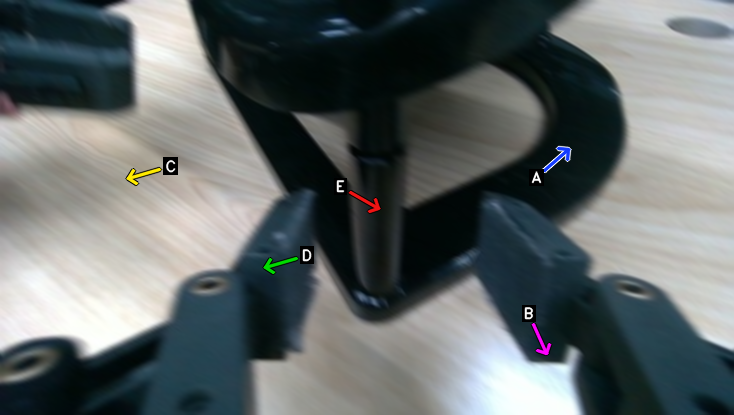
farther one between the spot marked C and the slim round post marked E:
the spot marked C
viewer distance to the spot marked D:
3 inches
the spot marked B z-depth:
3 inches
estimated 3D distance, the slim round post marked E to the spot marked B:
2 inches
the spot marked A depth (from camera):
8 inches
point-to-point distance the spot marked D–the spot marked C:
7 inches
